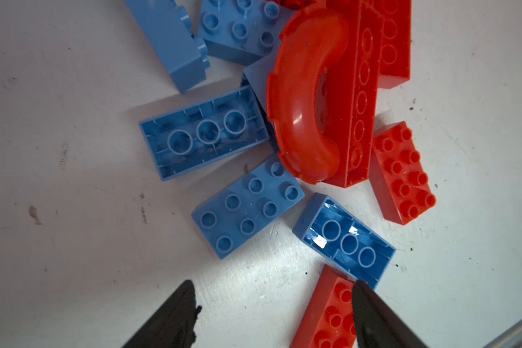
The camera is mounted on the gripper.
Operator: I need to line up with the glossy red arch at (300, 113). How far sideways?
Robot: Right: 0.014 m
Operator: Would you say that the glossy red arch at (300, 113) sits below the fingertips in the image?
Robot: No
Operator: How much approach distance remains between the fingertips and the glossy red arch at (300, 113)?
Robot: 0.049 m
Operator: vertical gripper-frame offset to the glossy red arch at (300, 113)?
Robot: Up: 0.062 m
